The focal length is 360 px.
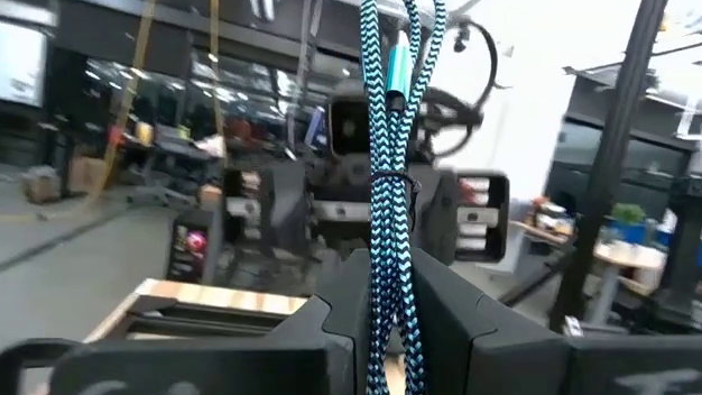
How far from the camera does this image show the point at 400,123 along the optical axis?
0.356 ft

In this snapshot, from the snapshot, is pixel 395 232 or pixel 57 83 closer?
pixel 395 232

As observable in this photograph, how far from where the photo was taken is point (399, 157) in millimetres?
104

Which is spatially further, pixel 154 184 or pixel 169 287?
pixel 154 184

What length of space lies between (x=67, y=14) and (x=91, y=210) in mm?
2023

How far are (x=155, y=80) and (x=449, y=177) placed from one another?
179.09 inches

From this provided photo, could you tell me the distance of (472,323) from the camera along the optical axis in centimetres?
6.2

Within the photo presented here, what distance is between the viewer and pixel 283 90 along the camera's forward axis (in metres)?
4.383

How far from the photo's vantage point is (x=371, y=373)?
0.278ft

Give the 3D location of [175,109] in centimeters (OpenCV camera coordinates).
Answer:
(-196.6, -98.7, 407.1)

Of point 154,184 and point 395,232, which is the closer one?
point 395,232

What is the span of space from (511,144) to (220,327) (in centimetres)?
441.7

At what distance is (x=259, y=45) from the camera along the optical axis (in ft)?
13.990

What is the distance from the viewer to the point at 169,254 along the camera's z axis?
2.341 metres

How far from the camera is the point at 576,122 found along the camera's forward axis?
4.860 meters

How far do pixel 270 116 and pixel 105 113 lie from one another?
1697 mm

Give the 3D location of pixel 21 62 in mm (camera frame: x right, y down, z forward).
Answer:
(-3285, -1349, 3631)
